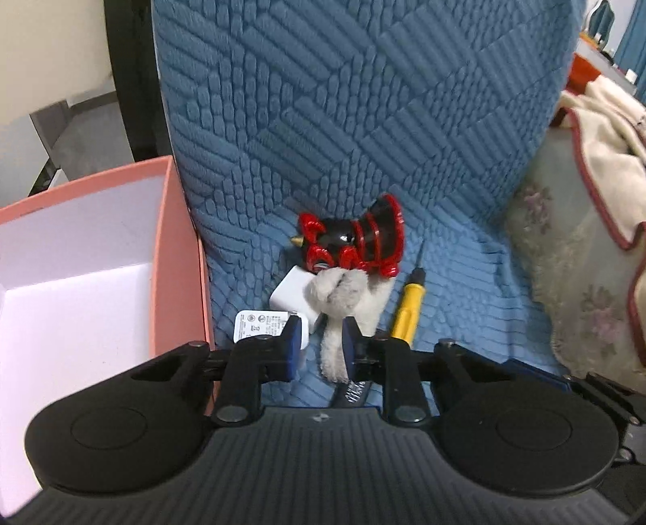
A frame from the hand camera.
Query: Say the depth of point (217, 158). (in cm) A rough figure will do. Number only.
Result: 21
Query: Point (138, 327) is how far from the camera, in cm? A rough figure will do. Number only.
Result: 24
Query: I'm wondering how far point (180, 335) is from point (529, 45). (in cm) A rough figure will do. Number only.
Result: 35
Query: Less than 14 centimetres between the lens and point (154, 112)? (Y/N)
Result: N
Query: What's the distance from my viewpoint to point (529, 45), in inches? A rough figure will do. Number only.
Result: 7
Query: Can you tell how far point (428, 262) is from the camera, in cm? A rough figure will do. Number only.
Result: 31
